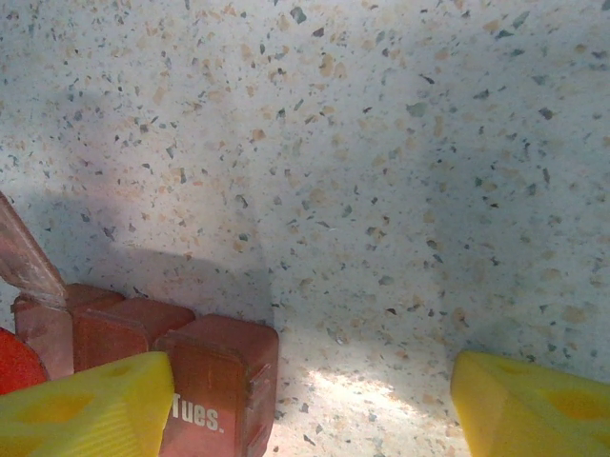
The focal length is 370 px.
(1) Align with the pill containers seen at (214, 381): left or right? Answer in a sentence.
Solution: Horizontally, the pill containers seen at (214, 381) are offset from the gripper to the left.
(2) What's the camera depth reading for the pill containers seen at (214, 381)? Roughly is fine. Answer in a sentence.
Solution: By my estimate, the pill containers seen at (214, 381) are 4 in from the camera.
